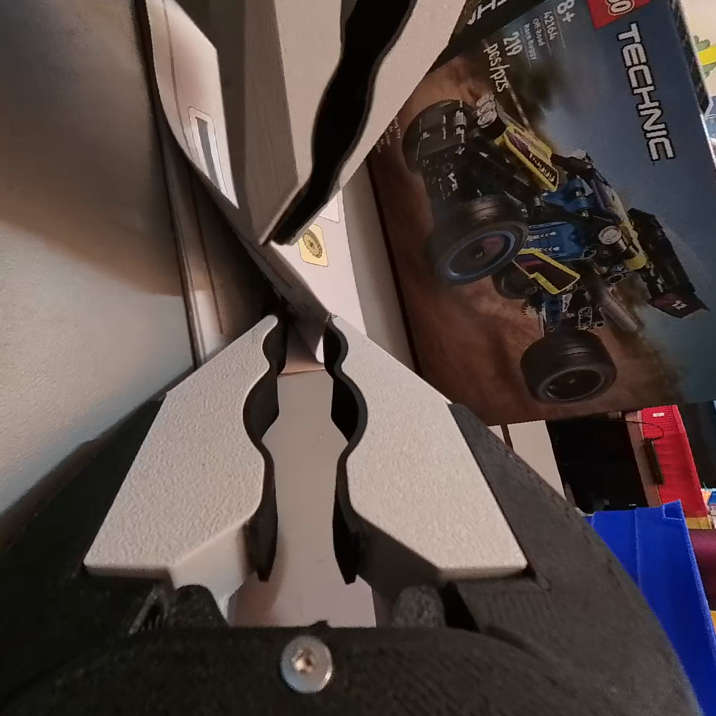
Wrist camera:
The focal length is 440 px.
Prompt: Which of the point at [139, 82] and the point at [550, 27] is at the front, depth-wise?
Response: the point at [139, 82]

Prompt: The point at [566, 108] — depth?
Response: 21.2 cm

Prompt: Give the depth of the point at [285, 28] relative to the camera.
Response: 8.0 cm

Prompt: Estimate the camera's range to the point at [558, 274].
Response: 22.0 cm

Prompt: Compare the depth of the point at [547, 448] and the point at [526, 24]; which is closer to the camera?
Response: the point at [526, 24]

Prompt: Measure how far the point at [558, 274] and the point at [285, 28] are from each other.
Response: 17.6 cm

